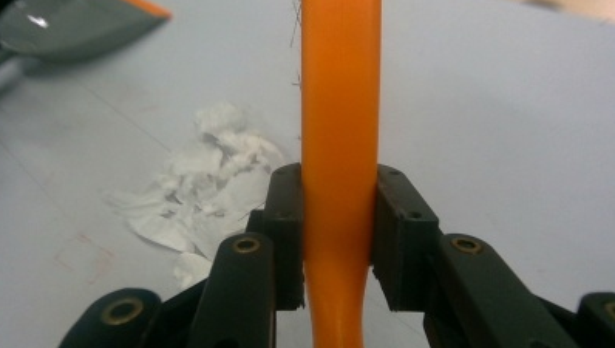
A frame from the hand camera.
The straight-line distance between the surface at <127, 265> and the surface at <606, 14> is 45 centimeters.
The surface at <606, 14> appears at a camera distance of 30 centimeters.
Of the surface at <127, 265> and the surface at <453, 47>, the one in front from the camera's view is the surface at <127, 265>.
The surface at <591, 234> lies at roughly 20 centimeters from the camera.
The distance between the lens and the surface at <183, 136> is 29 centimeters.
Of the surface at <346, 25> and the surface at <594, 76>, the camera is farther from the surface at <594, 76>.
